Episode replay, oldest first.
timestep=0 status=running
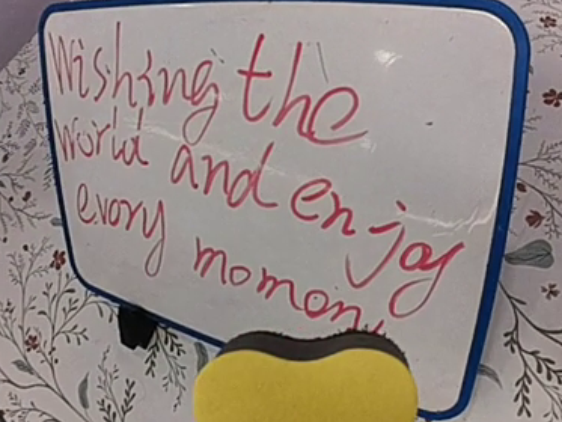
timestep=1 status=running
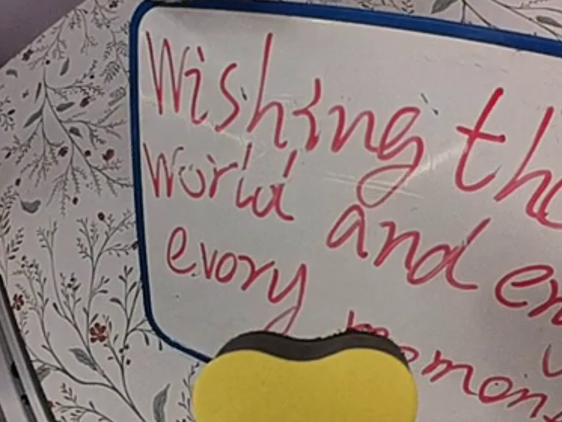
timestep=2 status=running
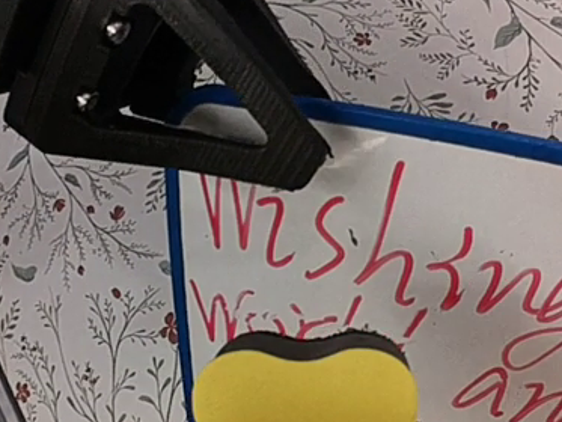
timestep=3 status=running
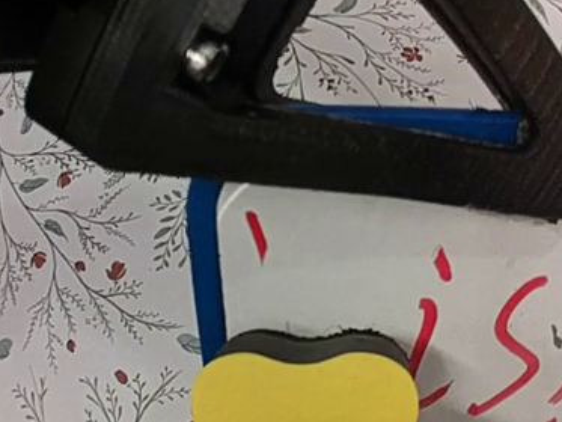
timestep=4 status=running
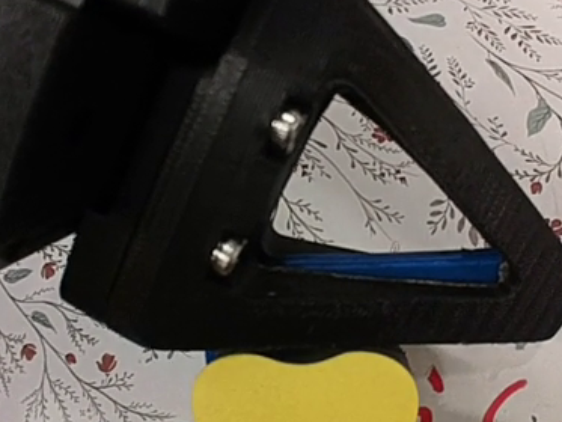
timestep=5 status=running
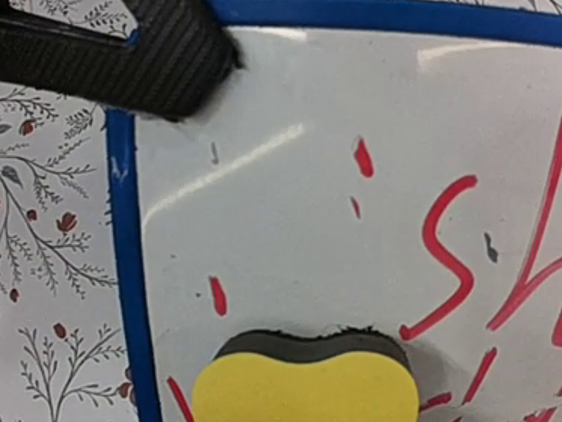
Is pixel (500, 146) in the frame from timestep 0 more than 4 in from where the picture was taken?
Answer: Yes
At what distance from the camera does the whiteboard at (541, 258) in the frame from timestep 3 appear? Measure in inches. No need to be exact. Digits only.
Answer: 3
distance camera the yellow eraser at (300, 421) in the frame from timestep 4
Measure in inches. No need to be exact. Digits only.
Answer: 3
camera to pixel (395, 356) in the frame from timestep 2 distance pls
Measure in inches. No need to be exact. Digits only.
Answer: 3
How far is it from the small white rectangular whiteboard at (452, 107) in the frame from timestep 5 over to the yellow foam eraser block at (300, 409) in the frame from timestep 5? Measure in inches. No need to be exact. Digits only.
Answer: 2
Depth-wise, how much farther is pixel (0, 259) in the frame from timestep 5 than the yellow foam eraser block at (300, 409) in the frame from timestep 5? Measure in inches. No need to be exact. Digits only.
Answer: 7
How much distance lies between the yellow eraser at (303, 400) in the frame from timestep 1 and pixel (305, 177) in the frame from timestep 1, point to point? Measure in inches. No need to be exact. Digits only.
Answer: 6
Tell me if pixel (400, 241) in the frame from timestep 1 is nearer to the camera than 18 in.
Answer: Yes
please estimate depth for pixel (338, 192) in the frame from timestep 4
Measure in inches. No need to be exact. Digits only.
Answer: 12
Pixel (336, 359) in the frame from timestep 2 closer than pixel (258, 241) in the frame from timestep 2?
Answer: Yes
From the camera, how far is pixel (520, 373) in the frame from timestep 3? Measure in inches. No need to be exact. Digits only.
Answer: 4
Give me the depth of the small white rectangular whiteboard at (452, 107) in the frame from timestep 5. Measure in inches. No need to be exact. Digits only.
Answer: 3
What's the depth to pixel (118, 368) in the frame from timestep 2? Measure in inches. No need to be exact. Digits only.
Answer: 12
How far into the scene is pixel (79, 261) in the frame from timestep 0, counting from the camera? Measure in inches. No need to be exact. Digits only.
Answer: 15
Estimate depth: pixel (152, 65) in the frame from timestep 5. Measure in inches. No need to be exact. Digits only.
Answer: 3
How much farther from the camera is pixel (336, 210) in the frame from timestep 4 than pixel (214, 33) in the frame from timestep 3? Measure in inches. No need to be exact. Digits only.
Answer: 10
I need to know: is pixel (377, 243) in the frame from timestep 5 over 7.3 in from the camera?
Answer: No
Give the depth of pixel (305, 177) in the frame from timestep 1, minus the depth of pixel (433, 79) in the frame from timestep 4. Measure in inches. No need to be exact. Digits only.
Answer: 6
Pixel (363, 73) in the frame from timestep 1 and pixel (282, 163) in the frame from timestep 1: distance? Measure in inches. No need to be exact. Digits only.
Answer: 2
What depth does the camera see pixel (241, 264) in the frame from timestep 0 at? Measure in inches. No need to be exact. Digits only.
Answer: 11
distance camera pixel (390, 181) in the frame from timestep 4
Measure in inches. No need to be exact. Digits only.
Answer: 12
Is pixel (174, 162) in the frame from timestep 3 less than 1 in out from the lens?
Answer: No
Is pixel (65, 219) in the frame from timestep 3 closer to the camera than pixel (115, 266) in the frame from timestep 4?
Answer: No
